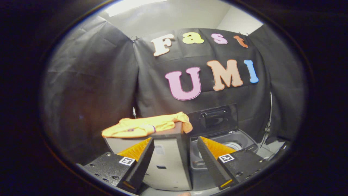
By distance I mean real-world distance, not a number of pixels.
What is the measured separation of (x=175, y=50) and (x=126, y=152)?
90.3 centimetres

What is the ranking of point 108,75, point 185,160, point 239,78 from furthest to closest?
point 239,78, point 108,75, point 185,160

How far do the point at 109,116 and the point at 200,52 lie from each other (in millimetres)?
929

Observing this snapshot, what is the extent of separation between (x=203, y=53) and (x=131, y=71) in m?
0.688

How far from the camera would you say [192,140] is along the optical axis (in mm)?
534

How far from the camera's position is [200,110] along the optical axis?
73.8 cm

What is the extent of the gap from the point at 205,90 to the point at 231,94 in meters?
0.249

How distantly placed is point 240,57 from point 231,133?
32.71 inches

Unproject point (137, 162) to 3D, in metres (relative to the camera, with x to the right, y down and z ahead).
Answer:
(-0.041, 0.074, 0.066)

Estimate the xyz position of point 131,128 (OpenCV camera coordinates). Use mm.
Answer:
(-164, 112, 285)

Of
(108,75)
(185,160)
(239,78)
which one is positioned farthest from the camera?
(239,78)

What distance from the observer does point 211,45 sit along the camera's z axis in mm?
665

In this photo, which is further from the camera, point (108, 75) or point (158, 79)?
point (158, 79)

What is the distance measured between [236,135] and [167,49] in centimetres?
101.1

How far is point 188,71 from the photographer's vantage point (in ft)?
2.329

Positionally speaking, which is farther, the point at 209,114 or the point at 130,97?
the point at 130,97

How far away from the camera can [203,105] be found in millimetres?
728

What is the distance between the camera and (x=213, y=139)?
1.647 ft

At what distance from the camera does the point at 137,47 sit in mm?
764

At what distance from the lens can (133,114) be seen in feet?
2.342

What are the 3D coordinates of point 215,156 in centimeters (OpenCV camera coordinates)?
(4.4, 7.1, 7.5)

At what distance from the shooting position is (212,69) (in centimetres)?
66.5

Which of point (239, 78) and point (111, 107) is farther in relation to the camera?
point (239, 78)
